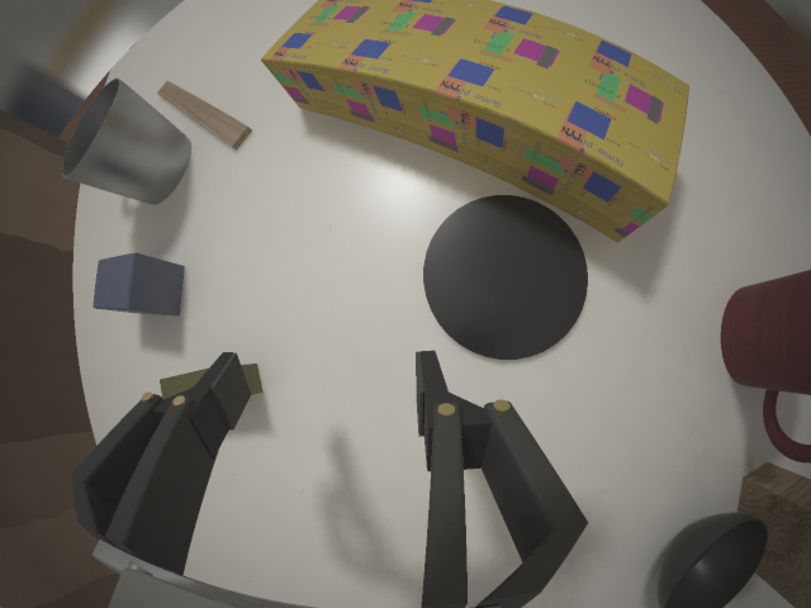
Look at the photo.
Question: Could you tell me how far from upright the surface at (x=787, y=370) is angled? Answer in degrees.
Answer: Roughly 0°

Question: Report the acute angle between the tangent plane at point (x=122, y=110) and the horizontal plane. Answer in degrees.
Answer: Roughly 87°

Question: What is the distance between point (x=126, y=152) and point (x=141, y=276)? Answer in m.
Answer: Roughly 0.099 meters

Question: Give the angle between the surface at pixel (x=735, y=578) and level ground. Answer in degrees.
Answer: Roughly 78°

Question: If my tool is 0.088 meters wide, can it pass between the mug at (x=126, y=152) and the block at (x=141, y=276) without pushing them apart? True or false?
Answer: False

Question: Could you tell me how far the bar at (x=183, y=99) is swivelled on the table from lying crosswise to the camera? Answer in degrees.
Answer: Roughly 39°

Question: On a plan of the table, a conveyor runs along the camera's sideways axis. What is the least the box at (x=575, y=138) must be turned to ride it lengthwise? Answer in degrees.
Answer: Roughly 30°

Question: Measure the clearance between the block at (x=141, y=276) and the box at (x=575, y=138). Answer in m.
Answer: Roughly 0.149 meters

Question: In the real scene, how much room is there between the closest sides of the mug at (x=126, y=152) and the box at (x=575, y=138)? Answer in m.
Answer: Roughly 0.111 meters

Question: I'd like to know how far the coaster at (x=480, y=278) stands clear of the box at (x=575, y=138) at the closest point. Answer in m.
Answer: Roughly 0.004 meters

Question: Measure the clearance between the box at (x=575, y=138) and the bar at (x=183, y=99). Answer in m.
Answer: Roughly 0.044 meters

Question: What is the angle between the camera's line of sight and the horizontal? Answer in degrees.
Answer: Roughly 77°

